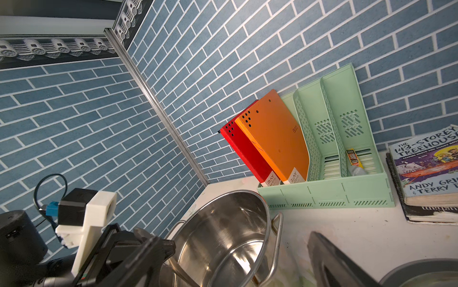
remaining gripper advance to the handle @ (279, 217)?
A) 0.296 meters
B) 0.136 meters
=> B)
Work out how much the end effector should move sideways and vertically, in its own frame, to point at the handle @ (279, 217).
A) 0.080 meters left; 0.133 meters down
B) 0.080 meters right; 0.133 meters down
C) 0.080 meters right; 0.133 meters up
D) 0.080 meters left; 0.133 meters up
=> B)
